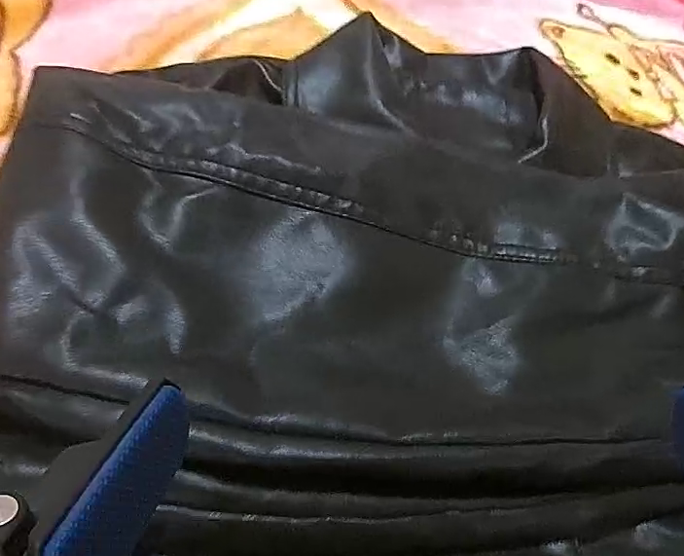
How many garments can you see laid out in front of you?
There is one garment in view.
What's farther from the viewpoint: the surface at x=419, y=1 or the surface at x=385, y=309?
The surface at x=419, y=1.
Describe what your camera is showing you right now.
A shiny black leather-look jacket fills most of the view, with its collar toward the top and a stitched seam running across it. It lies on a pink fabric with yellow and orange cartoon designs. Parts of your gripper, with blue pads, show at the lower left and right edges.
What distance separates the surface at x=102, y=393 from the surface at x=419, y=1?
39.9 cm.
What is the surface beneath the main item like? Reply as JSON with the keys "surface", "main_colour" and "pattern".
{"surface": "patterned fabric", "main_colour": "pink", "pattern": "yellow and orange cartoon designs"}
